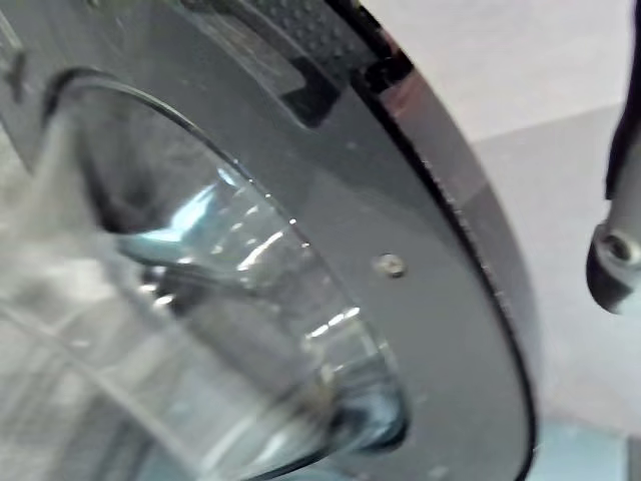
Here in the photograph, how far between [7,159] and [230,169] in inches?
7.86

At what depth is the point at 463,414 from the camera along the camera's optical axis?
0.134m

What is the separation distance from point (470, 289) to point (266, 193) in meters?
0.090

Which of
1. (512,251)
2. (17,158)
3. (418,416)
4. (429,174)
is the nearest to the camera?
(429,174)

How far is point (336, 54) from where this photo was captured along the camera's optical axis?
0.096 m

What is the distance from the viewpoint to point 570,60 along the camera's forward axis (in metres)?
0.246

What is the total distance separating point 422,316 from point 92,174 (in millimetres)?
235

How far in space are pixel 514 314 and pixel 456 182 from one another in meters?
0.039

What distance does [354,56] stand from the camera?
94 millimetres

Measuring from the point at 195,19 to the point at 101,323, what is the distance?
24.3cm

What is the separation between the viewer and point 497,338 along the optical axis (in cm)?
10.2

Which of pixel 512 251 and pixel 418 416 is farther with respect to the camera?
pixel 418 416

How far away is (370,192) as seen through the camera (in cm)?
10.2

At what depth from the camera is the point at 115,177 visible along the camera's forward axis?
206 mm

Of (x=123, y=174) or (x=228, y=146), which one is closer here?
(x=228, y=146)

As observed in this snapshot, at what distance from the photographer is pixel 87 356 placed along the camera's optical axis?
250mm

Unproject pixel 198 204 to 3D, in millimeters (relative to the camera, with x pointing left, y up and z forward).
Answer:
(83, 29, 194)

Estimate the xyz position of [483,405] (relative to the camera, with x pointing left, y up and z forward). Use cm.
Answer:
(-6.4, -6.4, 12.5)

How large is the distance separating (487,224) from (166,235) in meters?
0.215

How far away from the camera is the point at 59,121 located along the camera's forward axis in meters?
0.191

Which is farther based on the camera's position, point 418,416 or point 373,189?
point 418,416

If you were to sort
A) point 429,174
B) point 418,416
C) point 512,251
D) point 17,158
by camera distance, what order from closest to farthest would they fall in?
point 429,174, point 512,251, point 418,416, point 17,158

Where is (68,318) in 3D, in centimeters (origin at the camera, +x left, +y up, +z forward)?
(21.5, -5.6, 25.0)
